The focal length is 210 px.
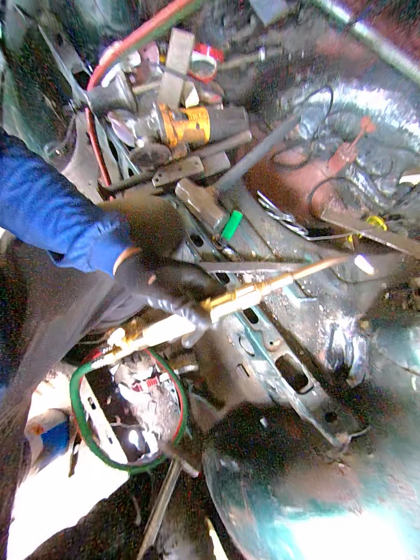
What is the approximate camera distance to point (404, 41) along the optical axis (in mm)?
554

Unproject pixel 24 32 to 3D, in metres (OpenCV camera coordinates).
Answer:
(-0.455, -0.606, 0.517)

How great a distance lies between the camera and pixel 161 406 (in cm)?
64.0

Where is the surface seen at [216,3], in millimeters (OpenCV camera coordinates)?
(15, -705, 537)

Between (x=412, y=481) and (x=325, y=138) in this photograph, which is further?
(x=325, y=138)

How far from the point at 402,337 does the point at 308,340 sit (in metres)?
0.15

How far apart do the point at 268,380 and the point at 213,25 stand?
3.151 feet

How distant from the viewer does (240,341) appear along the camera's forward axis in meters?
0.47

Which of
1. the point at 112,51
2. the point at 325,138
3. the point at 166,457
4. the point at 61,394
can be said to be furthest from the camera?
the point at 61,394

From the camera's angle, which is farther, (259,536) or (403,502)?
(259,536)

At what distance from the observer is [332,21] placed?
61.1cm

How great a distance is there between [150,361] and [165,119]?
62.7 cm

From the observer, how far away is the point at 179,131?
1.462ft

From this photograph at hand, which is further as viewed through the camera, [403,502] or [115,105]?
[115,105]

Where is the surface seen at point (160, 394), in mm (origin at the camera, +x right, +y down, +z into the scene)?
(-153, 351, 645)

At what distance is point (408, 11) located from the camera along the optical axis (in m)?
0.51

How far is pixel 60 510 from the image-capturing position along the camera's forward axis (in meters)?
0.62

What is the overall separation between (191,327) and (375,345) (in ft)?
1.00

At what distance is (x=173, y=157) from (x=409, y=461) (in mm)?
631

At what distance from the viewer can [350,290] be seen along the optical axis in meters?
0.44

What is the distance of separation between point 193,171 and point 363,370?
0.51 meters

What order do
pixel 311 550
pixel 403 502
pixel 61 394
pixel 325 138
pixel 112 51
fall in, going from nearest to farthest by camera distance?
pixel 403 502
pixel 311 550
pixel 112 51
pixel 325 138
pixel 61 394

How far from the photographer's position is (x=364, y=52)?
604 mm
